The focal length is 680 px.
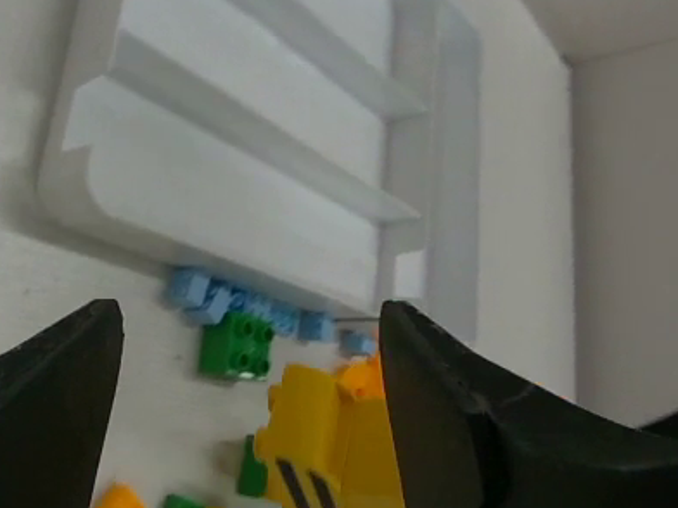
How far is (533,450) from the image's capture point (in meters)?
0.068

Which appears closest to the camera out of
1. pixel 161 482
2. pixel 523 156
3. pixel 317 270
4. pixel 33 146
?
pixel 33 146

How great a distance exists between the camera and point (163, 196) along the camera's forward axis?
0.321m

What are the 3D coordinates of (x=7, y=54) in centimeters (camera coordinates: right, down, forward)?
(-13.4, -8.1, 26.1)

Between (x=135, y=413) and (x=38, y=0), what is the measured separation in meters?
0.185

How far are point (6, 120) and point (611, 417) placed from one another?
783 mm

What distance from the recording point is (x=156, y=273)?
31.7 cm

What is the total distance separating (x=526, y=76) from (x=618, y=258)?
265 mm

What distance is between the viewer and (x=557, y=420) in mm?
83

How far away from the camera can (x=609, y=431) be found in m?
0.081

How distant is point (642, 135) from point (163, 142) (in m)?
0.760

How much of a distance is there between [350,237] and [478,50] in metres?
0.217

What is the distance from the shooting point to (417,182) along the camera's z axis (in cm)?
47.7

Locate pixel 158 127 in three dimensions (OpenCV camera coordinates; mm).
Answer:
(-88, -62, 321)

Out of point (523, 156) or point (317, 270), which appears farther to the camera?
point (523, 156)

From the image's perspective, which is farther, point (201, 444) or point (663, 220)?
point (663, 220)

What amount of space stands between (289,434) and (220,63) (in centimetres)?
23.2

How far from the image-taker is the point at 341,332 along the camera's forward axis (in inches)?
17.25

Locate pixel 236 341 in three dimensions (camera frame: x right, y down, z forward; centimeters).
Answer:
(-5.1, 4.3, 33.2)

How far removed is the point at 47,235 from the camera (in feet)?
0.887

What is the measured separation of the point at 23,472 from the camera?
90 mm

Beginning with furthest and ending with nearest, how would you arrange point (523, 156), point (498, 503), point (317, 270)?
point (523, 156) > point (317, 270) > point (498, 503)

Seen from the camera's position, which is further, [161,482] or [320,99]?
[320,99]
